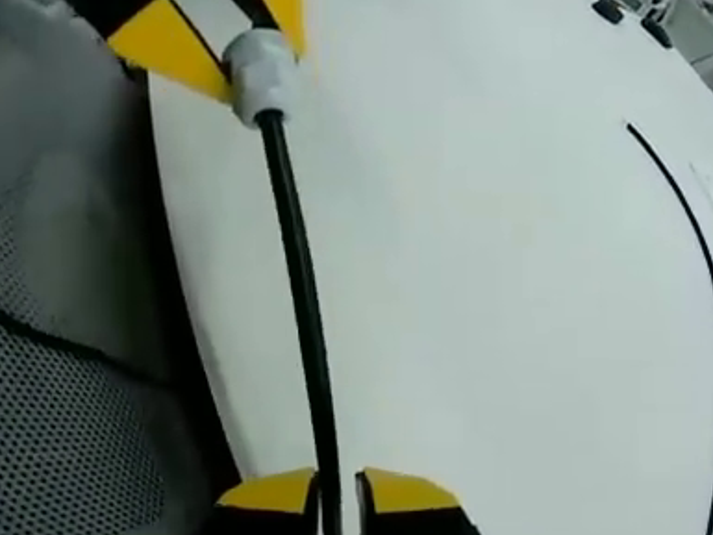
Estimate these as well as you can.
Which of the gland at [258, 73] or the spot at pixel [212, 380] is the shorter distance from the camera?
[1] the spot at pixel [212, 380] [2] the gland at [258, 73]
[2] the gland at [258, 73]
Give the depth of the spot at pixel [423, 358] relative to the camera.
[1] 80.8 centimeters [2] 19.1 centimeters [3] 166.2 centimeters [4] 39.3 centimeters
[2] 19.1 centimeters
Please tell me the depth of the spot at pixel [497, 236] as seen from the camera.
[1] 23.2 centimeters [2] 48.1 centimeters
[1] 23.2 centimeters
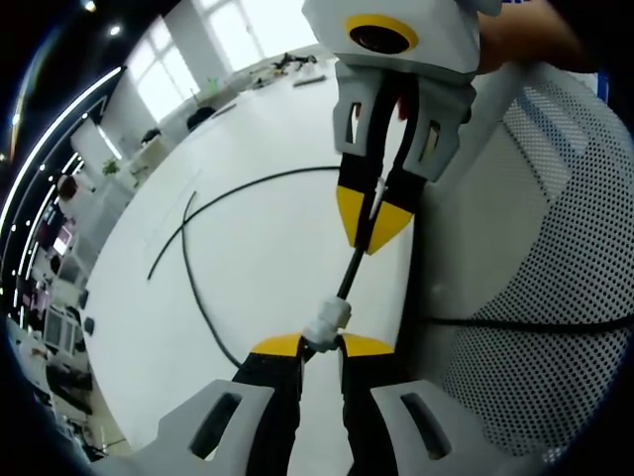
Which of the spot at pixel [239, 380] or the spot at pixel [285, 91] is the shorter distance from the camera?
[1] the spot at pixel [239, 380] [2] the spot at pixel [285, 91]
[1] the spot at pixel [239, 380]
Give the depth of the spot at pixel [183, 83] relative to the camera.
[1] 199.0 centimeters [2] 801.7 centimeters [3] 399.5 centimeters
[1] 199.0 centimeters
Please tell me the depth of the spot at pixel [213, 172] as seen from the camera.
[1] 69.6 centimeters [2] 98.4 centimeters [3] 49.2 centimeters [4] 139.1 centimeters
[3] 49.2 centimeters
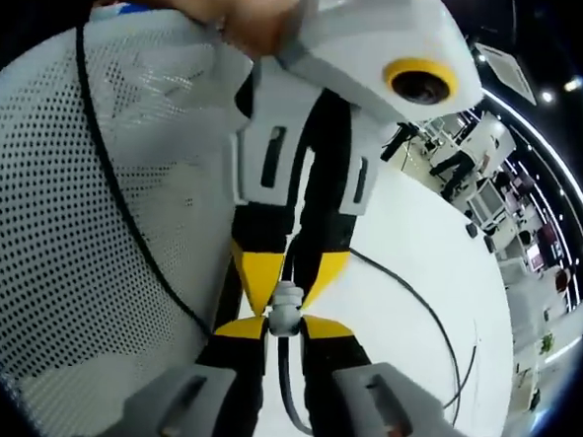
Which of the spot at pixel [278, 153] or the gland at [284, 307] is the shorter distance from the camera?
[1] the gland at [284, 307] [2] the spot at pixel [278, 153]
[2] the spot at pixel [278, 153]
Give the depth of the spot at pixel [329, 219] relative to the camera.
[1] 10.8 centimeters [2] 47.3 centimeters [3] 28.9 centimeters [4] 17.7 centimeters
[1] 10.8 centimeters
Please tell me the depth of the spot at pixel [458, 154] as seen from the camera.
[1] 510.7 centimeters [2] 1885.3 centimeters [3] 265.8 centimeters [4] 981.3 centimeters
[3] 265.8 centimeters
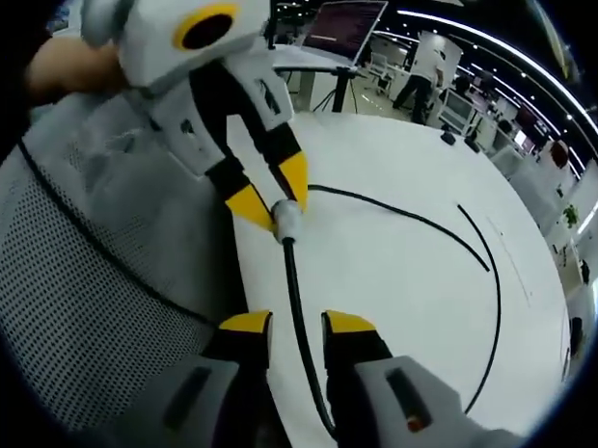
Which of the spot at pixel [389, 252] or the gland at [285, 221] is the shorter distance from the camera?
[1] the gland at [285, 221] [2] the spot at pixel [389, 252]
[1] the gland at [285, 221]
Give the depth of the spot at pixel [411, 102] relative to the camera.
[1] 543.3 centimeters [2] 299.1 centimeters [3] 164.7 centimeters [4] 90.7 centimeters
[2] 299.1 centimeters
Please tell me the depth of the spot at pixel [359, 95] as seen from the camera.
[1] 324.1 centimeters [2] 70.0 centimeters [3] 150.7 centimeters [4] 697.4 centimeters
[1] 324.1 centimeters
